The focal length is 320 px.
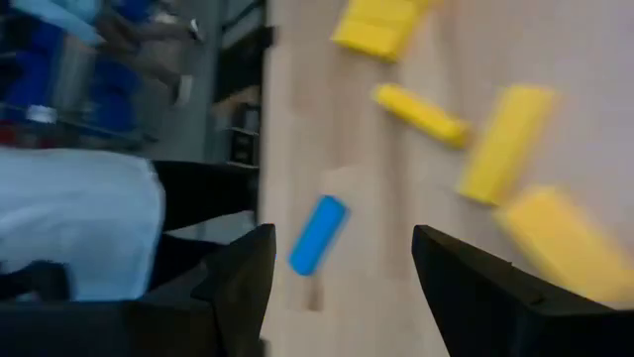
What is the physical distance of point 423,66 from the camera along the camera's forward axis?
0.259 m

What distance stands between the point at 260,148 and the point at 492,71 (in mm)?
252

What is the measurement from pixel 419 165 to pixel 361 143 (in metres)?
0.061

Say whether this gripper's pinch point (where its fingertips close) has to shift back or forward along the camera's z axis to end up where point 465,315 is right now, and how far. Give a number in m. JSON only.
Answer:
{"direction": "back", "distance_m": 0.033}

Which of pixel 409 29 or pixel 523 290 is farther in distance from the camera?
pixel 409 29

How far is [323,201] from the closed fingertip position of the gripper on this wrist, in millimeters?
184

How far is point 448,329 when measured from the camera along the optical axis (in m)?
0.085

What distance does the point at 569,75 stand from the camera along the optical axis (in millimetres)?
191

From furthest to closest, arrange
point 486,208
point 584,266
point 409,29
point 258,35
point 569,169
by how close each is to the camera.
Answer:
point 258,35 > point 409,29 > point 486,208 > point 569,169 > point 584,266

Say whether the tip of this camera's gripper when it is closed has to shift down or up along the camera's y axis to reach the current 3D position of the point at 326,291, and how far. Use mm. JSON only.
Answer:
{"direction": "down", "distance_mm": 81}

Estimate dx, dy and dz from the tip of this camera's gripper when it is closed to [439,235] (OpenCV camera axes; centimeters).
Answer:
(2.5, -0.2, -1.5)

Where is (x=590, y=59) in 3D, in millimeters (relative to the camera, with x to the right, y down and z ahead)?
(159, -70, 185)

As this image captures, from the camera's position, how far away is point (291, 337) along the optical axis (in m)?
0.307

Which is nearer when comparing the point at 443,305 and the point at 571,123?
the point at 443,305

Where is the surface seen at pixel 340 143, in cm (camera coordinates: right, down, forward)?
(2.1, -3.5, 30.6)

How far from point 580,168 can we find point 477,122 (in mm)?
66

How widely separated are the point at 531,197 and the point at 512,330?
0.134 metres

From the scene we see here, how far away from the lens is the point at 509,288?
0.063 meters

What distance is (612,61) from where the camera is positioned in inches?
7.02

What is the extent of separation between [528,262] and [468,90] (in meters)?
0.122

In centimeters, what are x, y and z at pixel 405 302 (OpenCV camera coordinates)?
(6.5, 9.1, 23.7)

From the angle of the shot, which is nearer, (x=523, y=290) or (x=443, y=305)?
(x=523, y=290)

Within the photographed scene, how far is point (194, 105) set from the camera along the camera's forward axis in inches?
93.29

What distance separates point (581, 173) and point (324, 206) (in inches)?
7.23

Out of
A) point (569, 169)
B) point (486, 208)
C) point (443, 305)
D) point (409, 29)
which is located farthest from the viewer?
point (409, 29)

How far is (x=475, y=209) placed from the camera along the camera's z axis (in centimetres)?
21.5

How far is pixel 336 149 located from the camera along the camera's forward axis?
12.13 inches
